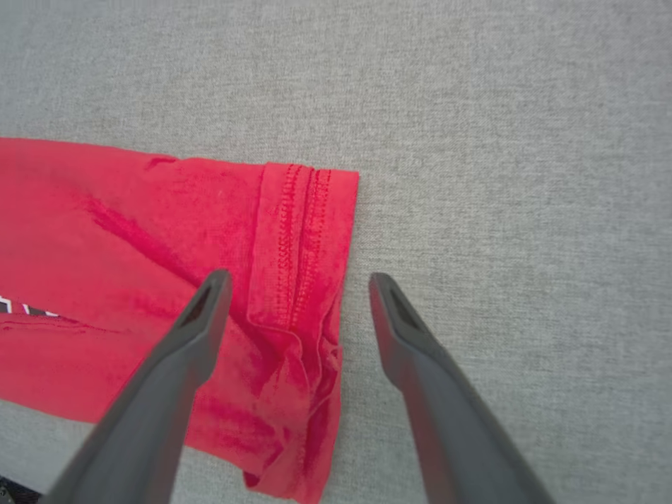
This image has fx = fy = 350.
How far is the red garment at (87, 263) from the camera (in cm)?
18.8
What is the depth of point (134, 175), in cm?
17.7
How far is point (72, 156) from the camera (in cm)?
19.0
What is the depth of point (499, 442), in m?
0.057
